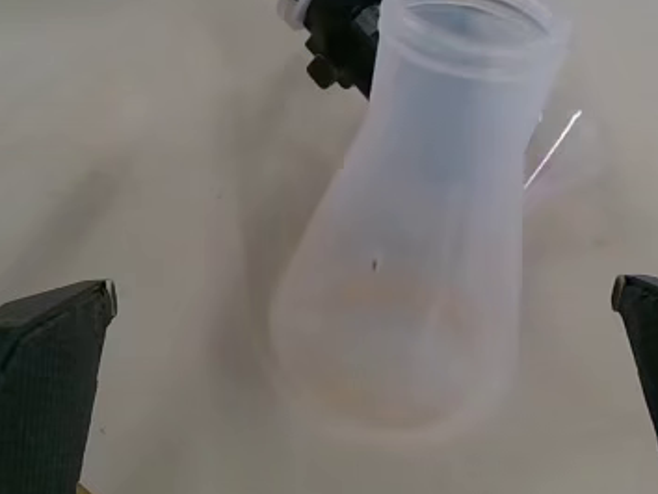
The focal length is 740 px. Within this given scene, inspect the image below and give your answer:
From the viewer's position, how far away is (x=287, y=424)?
0.739ft

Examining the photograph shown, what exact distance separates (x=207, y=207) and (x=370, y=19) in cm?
9.6

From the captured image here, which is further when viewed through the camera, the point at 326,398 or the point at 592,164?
the point at 592,164

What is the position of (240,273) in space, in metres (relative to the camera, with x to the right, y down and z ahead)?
(-0.032, 0.010, 0.269)

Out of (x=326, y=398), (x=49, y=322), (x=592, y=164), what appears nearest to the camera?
(x=49, y=322)

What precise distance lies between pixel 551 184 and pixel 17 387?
28.5cm

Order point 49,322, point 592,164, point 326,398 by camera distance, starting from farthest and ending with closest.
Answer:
1. point 592,164
2. point 326,398
3. point 49,322

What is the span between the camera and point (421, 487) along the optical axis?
0.212 metres

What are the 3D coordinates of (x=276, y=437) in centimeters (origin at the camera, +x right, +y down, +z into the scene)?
(-1.6, 5.8, 22.2)

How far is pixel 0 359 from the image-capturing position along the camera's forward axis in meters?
0.069

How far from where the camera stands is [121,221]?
0.940 ft

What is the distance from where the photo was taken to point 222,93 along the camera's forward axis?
0.354 m

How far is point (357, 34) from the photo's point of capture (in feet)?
0.924

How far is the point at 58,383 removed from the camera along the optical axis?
79mm

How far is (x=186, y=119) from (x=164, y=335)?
126 mm

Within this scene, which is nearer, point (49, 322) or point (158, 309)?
point (49, 322)

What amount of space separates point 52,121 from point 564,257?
8.97 inches

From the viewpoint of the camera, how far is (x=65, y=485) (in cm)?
8.2

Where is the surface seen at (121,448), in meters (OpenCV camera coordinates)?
(-0.061, 0.060, 0.217)

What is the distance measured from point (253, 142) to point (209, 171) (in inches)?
1.10

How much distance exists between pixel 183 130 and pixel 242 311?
0.111m

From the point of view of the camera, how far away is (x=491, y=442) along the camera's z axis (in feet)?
0.733
